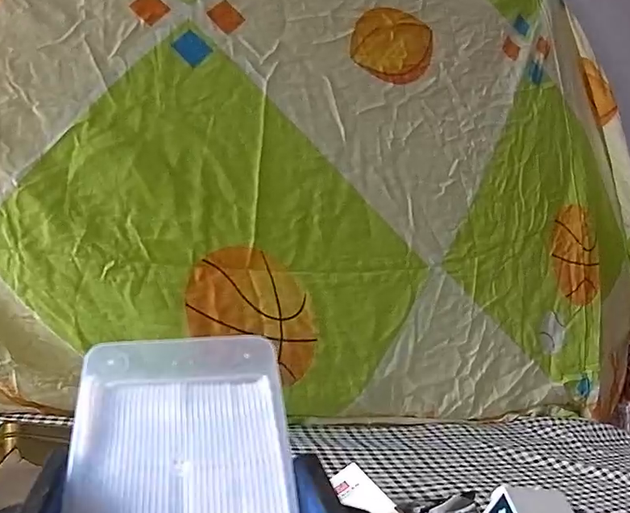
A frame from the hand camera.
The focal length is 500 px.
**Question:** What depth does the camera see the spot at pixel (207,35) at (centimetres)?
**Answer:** 52.9 centimetres

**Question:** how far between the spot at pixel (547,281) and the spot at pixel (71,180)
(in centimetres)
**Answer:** 66.8 centimetres

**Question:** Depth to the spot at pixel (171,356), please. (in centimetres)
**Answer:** 12.0 centimetres

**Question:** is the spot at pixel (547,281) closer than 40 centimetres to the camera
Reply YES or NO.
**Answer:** NO

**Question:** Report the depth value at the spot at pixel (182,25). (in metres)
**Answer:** 0.518 metres

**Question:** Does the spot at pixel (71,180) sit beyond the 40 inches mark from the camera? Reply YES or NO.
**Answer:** NO

